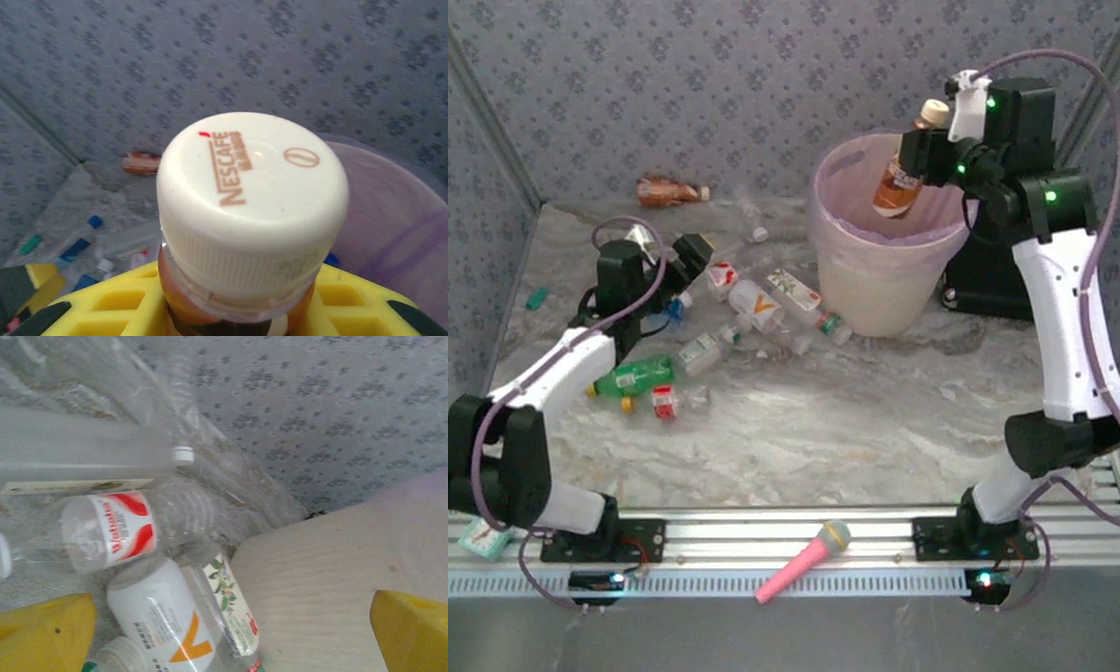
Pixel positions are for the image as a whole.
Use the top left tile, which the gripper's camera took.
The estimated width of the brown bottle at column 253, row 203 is 0.035 m.
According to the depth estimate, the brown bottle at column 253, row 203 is 0.046 m from the camera.
